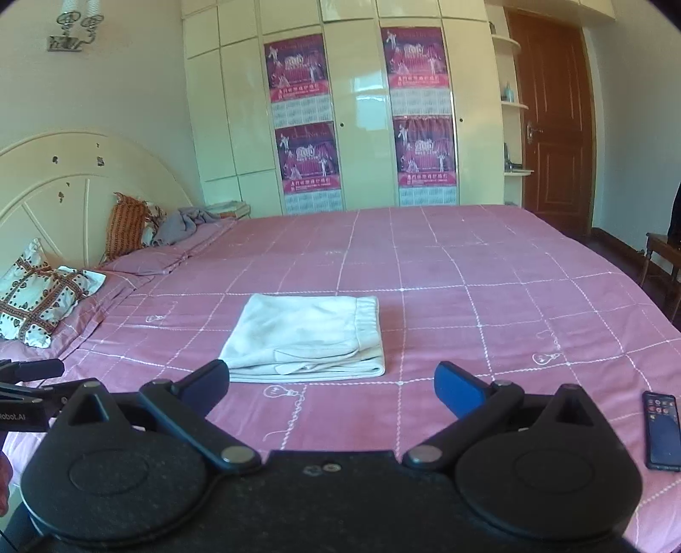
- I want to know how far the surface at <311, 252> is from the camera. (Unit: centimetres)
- Close to 102.3 centimetres.
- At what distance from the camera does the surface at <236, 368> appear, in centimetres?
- Looks like 52.8 centimetres.
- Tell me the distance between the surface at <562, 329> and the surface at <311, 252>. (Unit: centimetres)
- Somewhere around 76.2 centimetres.
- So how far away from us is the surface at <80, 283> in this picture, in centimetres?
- Depth: 78.5 centimetres.
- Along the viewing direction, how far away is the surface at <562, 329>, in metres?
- Estimated at 0.503 metres.
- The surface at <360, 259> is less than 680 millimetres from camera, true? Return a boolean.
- false
